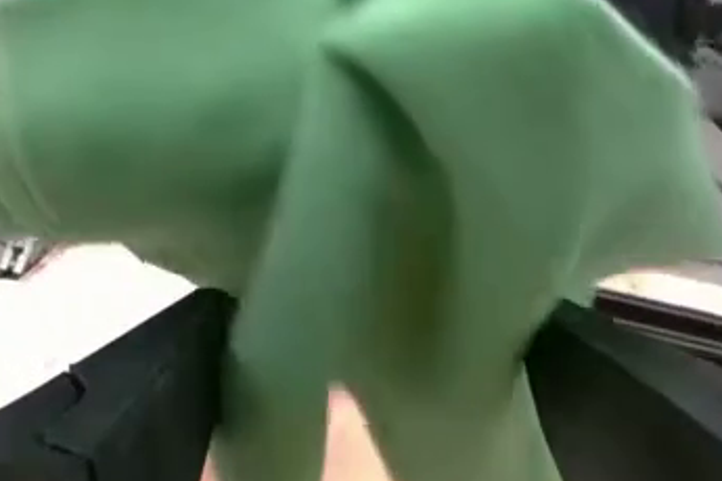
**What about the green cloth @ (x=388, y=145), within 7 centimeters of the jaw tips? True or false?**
true

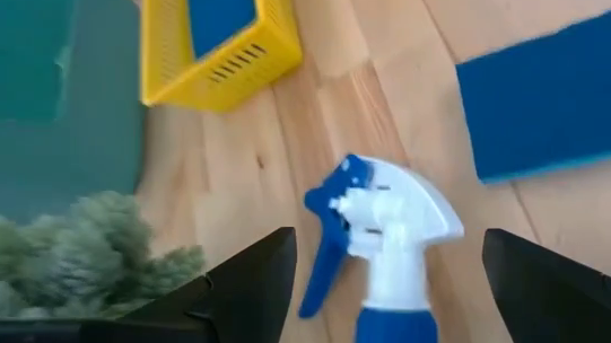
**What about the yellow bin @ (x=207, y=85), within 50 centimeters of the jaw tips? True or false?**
true

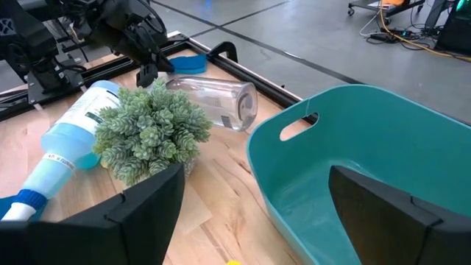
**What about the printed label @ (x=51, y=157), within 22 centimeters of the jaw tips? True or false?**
false

